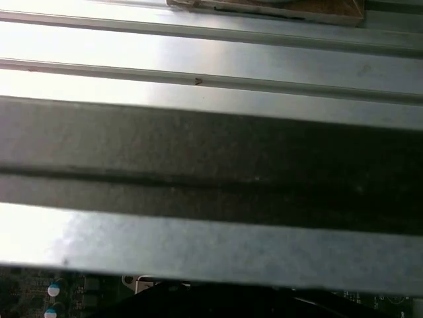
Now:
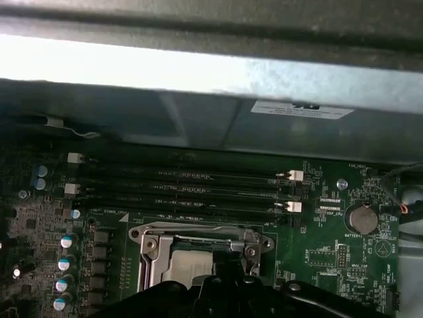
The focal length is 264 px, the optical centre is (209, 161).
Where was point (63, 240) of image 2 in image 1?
[50, 289]
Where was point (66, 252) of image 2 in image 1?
[54, 299]
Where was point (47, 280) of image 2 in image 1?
out of view
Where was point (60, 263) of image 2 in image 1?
[46, 314]
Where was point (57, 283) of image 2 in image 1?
out of view
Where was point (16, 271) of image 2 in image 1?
out of view
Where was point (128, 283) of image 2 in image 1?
out of view
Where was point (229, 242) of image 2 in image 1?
hidden
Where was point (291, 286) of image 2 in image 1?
on the gripper
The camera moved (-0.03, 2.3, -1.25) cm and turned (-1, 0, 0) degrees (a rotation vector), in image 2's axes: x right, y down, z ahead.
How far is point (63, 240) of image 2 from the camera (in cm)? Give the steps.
In image 1: (50, 289)
Lens distortion: small
Corrected for the turn = (50, 289) rotated by (1, 0, 0) degrees = (51, 283)
Disparity in y = 283 − 240 = 43 px
Pixels from centre = 283 − 161 = 122 px
Depth = (focal length × move down − pixels from centre × move ahead) ÷ disparity = (264 × 2.3 − 122 × (-1.25)) ÷ 43 = (607.2 − (-152.5)) ÷ 43 = 759.7 ÷ 43 = 17.7 cm
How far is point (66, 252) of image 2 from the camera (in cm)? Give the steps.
In image 1: (54, 299)
Lens distortion: small
Corrected for the turn = (54, 299) rotated by (1, 0, 0) degrees = (55, 293)
Disparity in y = 293 − 252 = 41 px
Pixels from centre = 293 − 161 = 132 px
Depth = (focal length × move down − pixels from centre × move ahead) ÷ disparity = (264 × 2.3 − 132 × (-1.25)) ÷ 41 = (607.2 − (-165)) ÷ 41 = 772.2 ÷ 41 = 18.8 cm
